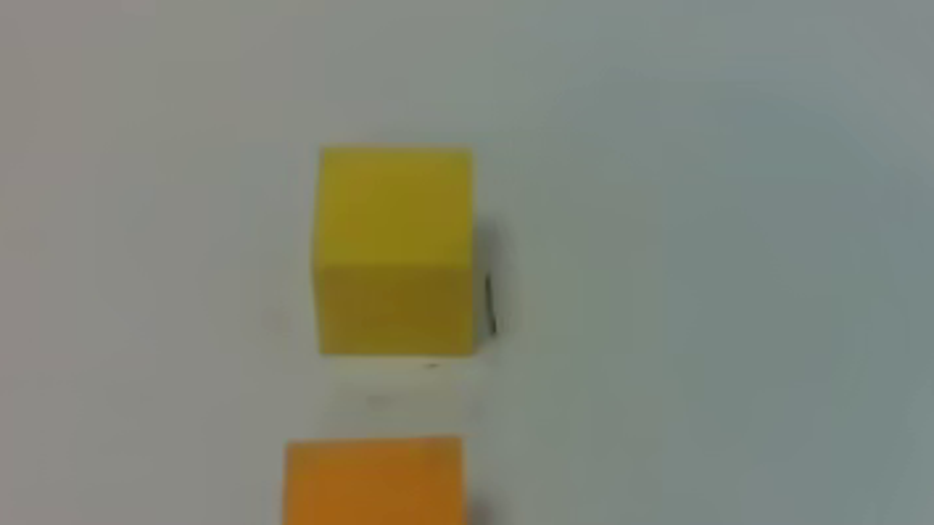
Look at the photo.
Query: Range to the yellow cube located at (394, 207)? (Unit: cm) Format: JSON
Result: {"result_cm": 41.5}
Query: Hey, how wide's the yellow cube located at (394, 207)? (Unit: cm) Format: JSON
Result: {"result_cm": 3.9}
